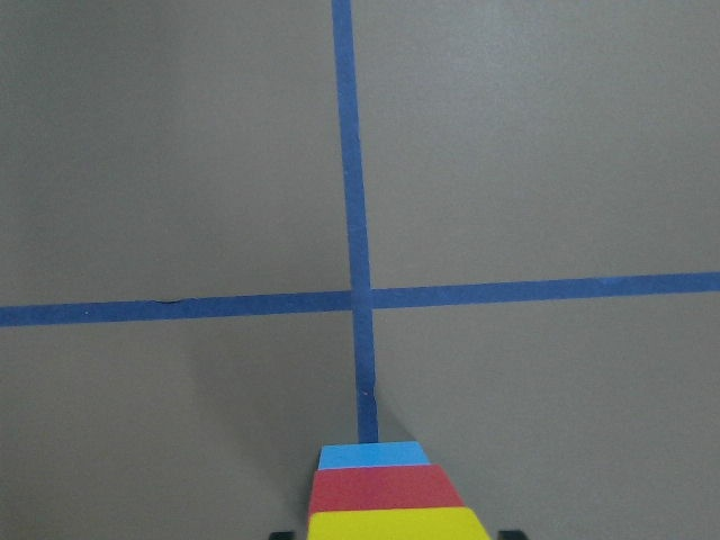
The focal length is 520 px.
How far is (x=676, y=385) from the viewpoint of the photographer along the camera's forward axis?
0.865 ft

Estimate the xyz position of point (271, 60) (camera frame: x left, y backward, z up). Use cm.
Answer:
(4.5, -26.9, 10.9)

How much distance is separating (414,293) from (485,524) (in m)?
0.120

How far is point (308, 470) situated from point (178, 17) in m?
0.240

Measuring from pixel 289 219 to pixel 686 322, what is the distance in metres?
0.209

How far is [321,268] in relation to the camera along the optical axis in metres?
0.264

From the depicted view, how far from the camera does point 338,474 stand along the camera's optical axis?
0.207m

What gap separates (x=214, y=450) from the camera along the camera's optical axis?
25.8 cm

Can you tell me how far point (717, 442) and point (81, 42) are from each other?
0.383m

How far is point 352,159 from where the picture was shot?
26.7cm

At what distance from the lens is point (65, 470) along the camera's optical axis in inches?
10.10

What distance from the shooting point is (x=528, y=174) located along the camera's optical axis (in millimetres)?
268

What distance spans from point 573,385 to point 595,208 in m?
0.091

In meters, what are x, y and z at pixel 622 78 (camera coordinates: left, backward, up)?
(-0.137, -0.271, 0.101)

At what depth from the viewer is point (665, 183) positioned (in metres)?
0.269

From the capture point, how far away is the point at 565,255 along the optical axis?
26.6cm

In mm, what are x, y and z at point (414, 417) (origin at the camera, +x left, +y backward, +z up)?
(-27, -261, -73)

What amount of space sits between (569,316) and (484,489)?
3.81 inches
